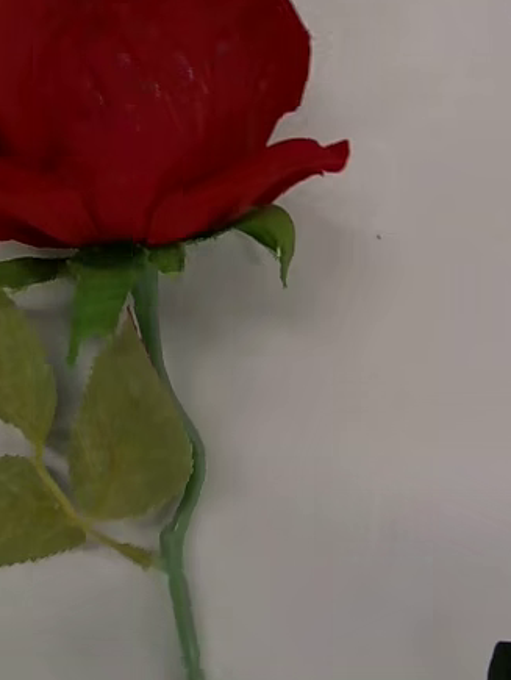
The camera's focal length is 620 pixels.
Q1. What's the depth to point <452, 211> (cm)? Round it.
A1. Approx. 17 cm.

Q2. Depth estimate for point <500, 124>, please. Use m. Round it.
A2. Approx. 0.17 m.

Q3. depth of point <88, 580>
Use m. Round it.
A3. Approx. 0.17 m.

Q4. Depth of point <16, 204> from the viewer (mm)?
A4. Approx. 114 mm.

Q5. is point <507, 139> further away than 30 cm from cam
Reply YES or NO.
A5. NO.

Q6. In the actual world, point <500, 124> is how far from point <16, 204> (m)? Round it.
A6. Approx. 0.13 m.

